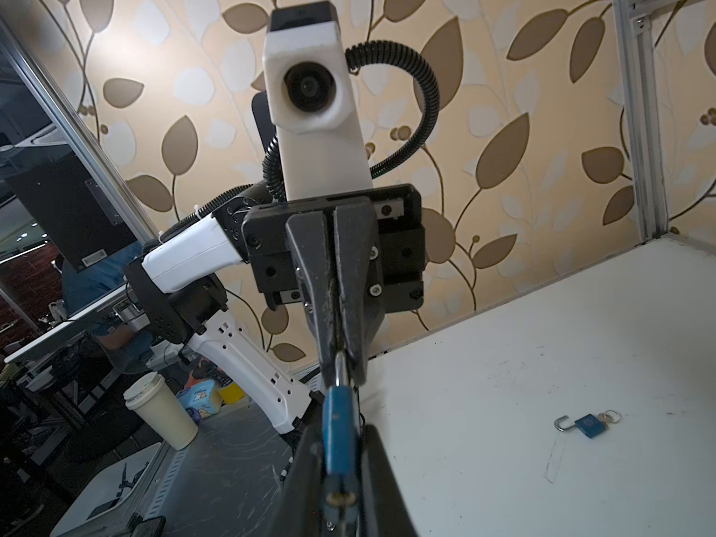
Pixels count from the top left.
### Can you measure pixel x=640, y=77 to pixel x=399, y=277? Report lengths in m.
That's roughly 0.735 m.

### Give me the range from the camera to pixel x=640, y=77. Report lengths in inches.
Depth: 24.0 in.

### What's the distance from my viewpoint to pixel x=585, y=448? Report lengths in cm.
It's roughly 43.1 cm from the lens.

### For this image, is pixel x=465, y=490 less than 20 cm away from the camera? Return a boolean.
False

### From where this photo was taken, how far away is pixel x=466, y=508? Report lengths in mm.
It's roughly 431 mm from the lens.

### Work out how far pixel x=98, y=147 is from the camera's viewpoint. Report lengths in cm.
Depth: 62.7 cm.

